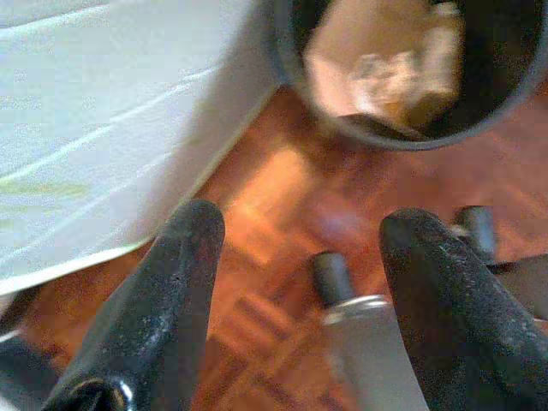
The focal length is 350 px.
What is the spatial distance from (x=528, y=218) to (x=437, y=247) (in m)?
0.728

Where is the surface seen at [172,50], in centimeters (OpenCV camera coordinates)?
(-10.2, -15.4, 34.0)

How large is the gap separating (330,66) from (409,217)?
1.494 ft

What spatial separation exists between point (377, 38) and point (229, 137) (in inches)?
12.55

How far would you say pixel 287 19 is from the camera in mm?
382

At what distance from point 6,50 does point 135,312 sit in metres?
0.220

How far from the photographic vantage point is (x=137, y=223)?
57.4 cm

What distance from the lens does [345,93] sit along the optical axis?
49.6 centimetres

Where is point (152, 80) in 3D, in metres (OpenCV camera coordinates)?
(-0.123, -0.125, 0.345)

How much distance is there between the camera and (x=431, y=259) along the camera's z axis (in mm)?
73

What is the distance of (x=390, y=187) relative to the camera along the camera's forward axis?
668 millimetres

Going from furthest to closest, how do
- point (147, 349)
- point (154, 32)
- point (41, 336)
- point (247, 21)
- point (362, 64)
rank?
point (41, 336) → point (362, 64) → point (247, 21) → point (154, 32) → point (147, 349)

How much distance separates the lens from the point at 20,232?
0.321 m

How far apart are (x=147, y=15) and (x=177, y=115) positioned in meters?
0.167

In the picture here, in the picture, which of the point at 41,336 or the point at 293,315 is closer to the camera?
the point at 293,315

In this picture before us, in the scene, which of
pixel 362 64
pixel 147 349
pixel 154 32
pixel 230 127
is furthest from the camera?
pixel 230 127

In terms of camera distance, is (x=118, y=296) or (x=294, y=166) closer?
(x=118, y=296)

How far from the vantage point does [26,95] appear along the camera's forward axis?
22.8 cm

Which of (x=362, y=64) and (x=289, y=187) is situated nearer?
(x=362, y=64)

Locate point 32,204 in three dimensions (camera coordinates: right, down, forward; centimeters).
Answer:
(-21.9, -0.1, 31.0)

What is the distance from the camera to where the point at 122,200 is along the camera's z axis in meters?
0.470

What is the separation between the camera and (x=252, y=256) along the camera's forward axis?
69.5cm

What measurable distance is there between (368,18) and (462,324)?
500 millimetres
